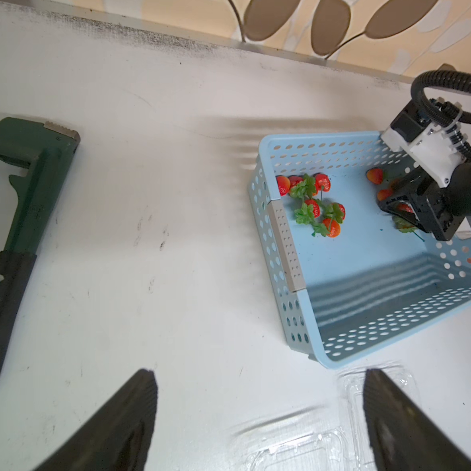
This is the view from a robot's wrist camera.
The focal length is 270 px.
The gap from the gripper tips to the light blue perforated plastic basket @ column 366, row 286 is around 296 millimetres.
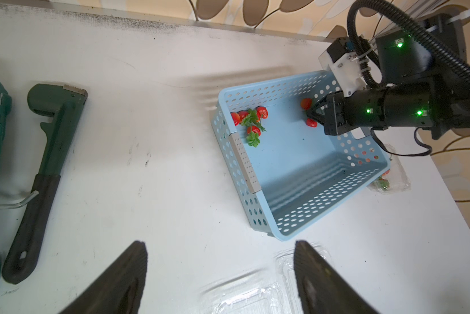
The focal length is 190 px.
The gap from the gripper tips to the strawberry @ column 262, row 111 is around 306 millimetres.
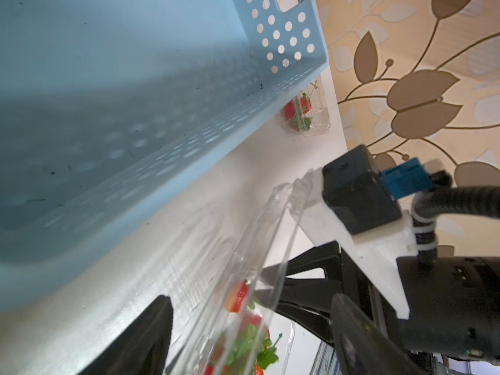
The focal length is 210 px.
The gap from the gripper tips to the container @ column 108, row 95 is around 141 millimetres.
